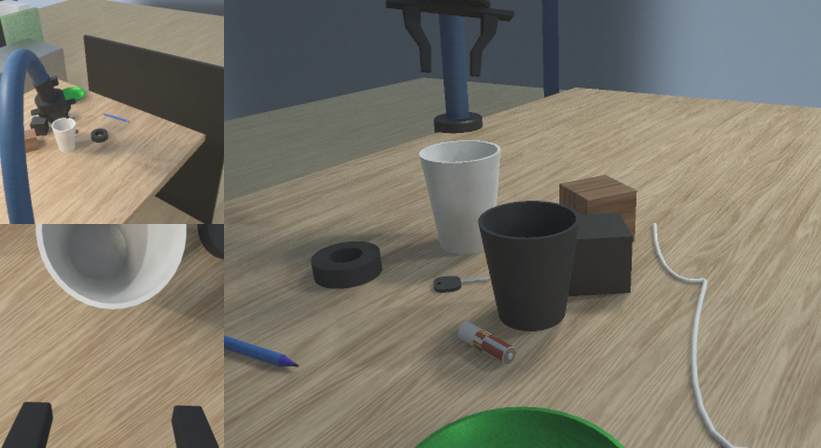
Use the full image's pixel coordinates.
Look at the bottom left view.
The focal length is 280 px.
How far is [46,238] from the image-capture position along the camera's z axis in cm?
15.5

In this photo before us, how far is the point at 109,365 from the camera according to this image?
27.1 centimetres

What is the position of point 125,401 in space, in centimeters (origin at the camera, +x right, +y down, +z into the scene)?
(1.4, 6.5, 28.1)

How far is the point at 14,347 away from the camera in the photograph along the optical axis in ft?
0.837

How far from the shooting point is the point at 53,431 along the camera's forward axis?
0.277m

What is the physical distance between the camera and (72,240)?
0.240m

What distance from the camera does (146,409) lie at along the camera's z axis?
28.6cm

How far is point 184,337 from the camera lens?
27.6cm

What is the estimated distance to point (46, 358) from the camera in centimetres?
26.1

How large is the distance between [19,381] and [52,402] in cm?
3.6

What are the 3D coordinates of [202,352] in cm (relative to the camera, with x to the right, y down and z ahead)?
(9.1, 1.7, 28.2)

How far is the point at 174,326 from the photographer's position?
0.273 meters

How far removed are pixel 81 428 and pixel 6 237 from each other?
0.615ft

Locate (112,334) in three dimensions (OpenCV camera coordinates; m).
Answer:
(0.000, -0.001, 0.265)
